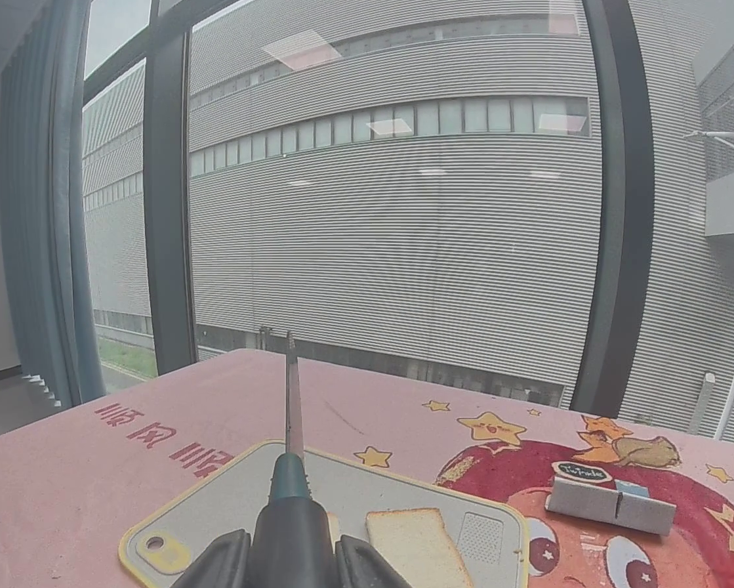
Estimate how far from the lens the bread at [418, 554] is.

18.2 cm.

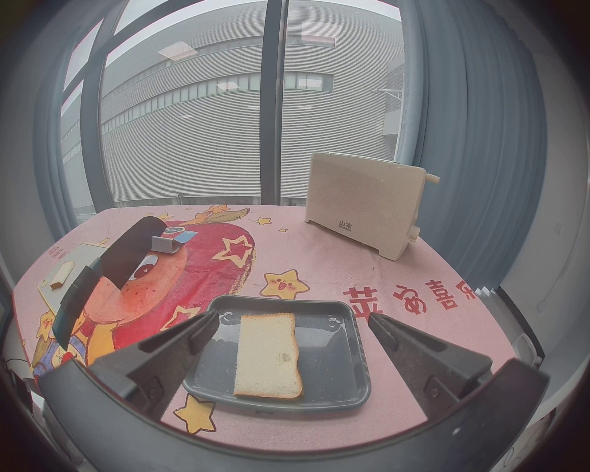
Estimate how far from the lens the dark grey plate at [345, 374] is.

11.1 cm.

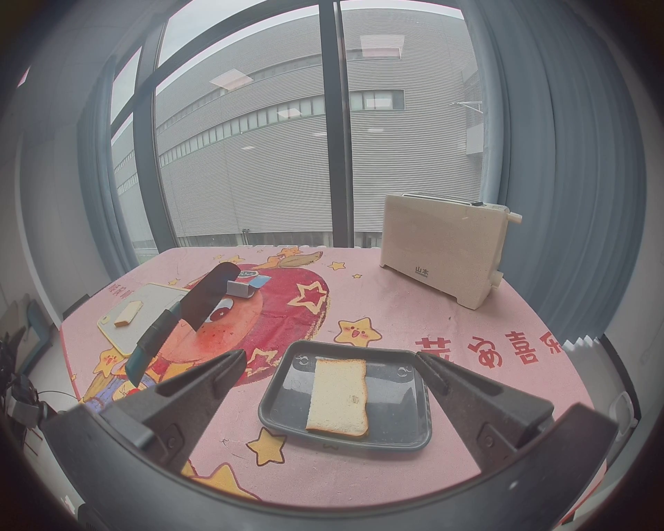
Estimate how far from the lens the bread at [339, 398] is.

14.9 cm.

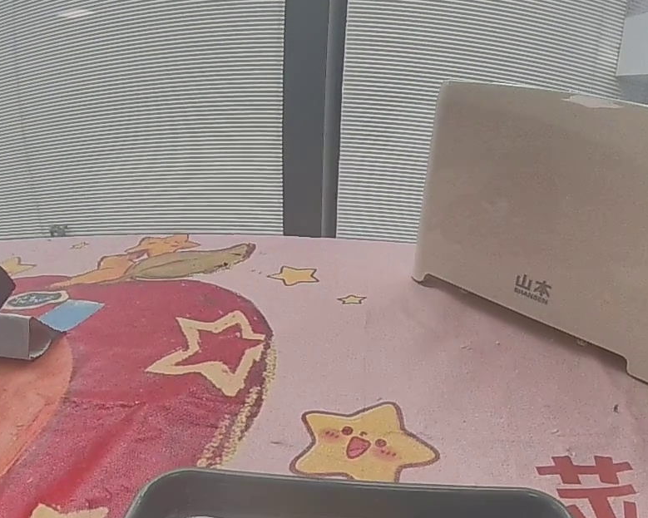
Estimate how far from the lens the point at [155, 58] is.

82.0 cm.

